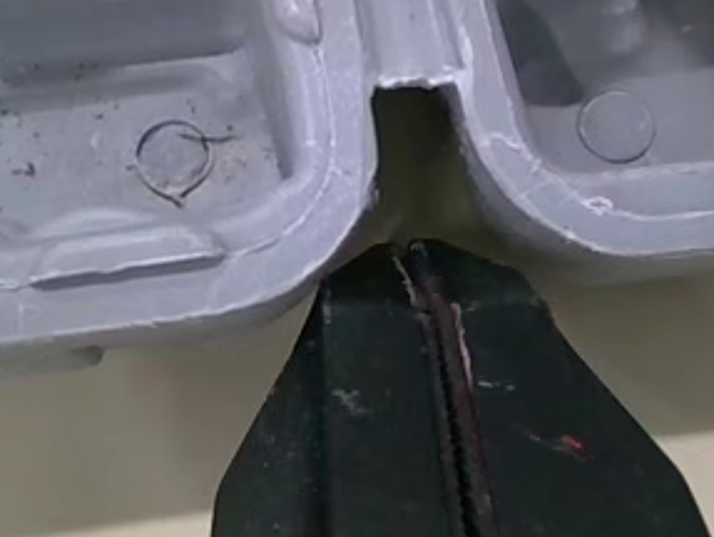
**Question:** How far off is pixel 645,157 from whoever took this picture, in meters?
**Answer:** 0.103 meters

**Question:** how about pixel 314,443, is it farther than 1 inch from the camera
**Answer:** yes

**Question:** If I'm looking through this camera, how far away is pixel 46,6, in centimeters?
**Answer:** 9.3 centimeters

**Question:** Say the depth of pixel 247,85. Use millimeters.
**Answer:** 99 millimeters

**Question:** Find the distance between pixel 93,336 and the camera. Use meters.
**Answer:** 0.078 meters

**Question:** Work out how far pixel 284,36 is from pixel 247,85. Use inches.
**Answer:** 0.7 inches

